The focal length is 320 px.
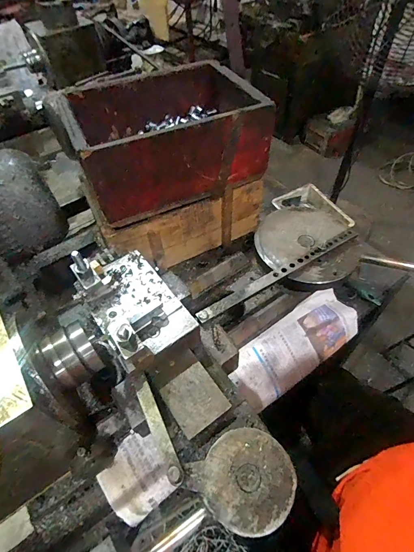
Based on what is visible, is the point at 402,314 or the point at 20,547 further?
the point at 402,314

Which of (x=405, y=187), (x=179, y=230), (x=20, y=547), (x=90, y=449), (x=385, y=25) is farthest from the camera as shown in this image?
(x=405, y=187)

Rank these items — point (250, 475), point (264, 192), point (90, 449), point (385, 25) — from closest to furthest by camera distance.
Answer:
point (250, 475) → point (90, 449) → point (264, 192) → point (385, 25)

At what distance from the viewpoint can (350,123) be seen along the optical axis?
2.336 metres

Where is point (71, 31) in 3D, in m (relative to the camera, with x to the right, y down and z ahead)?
(-0.416, -0.749, 0.982)

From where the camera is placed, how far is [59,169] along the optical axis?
3.500 ft

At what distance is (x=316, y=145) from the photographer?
2396 millimetres

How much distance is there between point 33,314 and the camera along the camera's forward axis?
58.3cm

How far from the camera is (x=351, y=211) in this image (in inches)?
73.43

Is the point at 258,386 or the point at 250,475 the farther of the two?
the point at 258,386

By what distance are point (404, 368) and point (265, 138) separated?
1.153 metres

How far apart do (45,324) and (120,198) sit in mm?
267

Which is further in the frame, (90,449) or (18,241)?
(18,241)

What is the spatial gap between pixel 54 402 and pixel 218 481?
197 mm

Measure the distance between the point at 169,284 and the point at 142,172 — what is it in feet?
0.653

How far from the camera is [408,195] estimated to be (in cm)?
207.2

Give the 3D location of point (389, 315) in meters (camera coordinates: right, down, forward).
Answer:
(0.805, 0.176, 1.414)

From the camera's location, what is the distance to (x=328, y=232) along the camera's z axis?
2.018 ft

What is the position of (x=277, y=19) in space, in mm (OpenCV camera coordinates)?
(442, -1619, 2024)

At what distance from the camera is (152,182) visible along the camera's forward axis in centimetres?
57.6

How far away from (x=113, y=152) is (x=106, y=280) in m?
0.206

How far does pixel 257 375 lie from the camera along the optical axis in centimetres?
57.4
